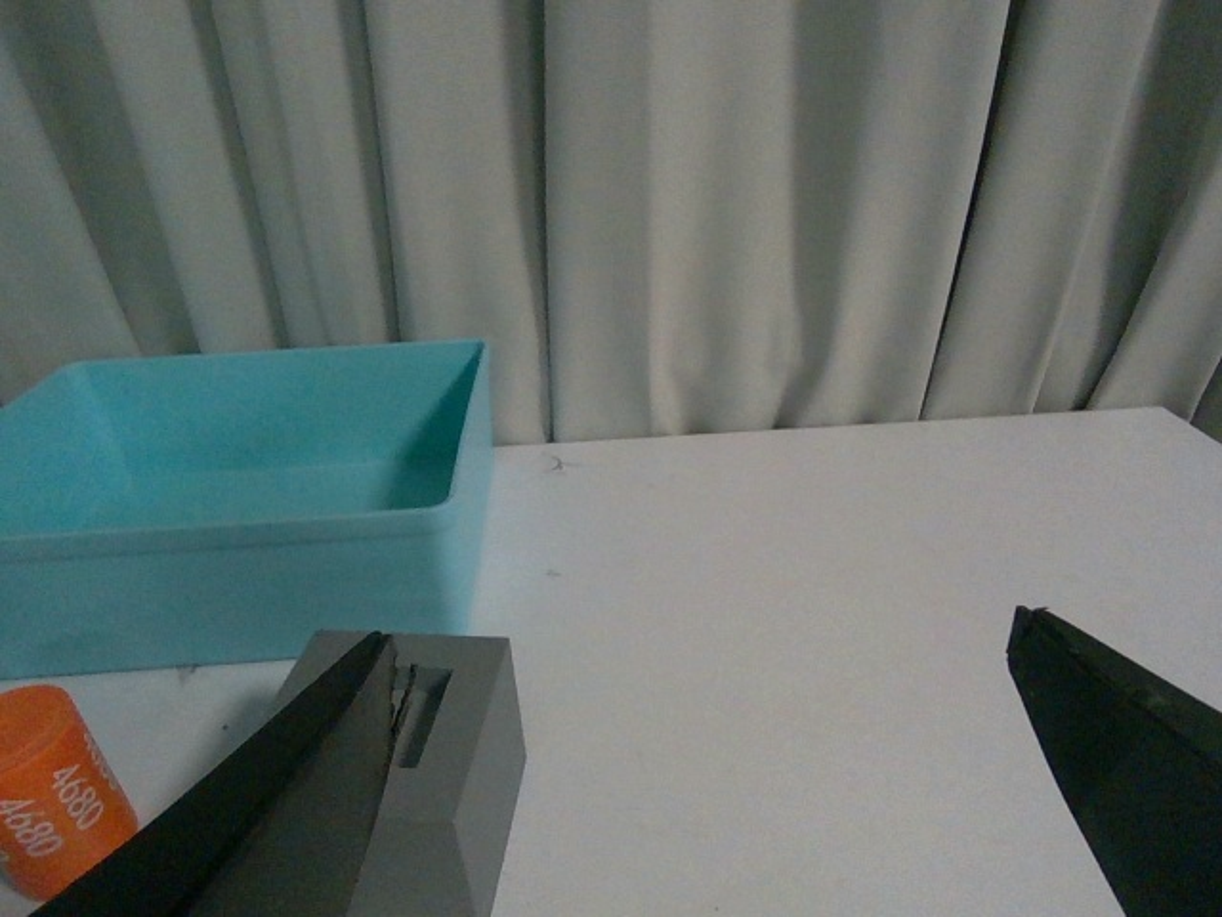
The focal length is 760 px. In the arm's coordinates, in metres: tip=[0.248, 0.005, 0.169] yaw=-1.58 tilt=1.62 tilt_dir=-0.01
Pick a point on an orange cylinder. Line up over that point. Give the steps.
Orange cylinder: at (65, 810)
Going straight down, the gripper lands: below the picture
Offset right in the picture: about -0.234 m
Offset up in the picture: about 0.125 m
Picture right, in the arm's axes = (cos(yaw), sin(yaw)) = (cos(-1.58), sin(-1.58)) = (-0.009, -1.000)
Picture up, in the arm's axes = (-sin(yaw), cos(yaw)) = (1.000, -0.009)
Move = offset right * picture right + offset up * picture up = -0.234 * (-0.009, -1.000) + 0.125 * (1.000, -0.009) = (0.127, 0.233) m
Target = tip + move = (0.248, 0.005) + (0.127, 0.233) = (0.375, 0.238) m
Length of the move = sqrt(0.127^2 + 0.233^2) = 0.265 m
Lined up before the move (within 0.02 m)? 0.265 >= 0.02, so no
